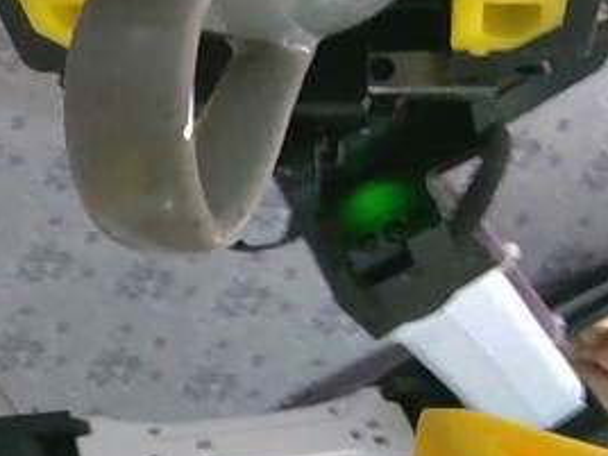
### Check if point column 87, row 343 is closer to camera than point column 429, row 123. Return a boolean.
false

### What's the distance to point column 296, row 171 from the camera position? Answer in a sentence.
By my estimate, point column 296, row 171 is 12.6 inches from the camera.

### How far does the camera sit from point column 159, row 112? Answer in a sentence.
From where the picture was taken, point column 159, row 112 is about 3.4 inches away.

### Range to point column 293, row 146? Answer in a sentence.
The distance from the camera to point column 293, row 146 is 11.2 inches.

